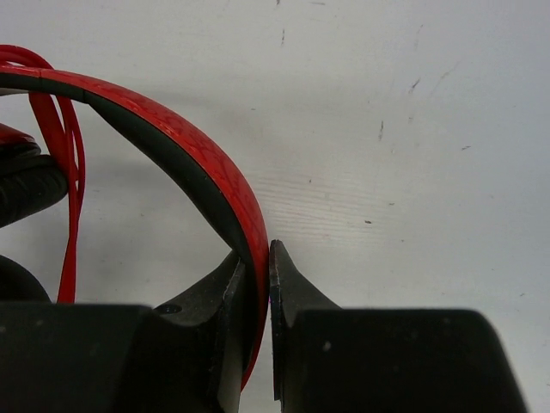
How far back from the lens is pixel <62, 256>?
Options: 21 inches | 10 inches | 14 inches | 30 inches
10 inches
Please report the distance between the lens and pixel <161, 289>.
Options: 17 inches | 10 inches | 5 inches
10 inches
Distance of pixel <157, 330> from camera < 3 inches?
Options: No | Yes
Yes
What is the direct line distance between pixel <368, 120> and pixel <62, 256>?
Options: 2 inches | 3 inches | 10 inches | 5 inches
10 inches
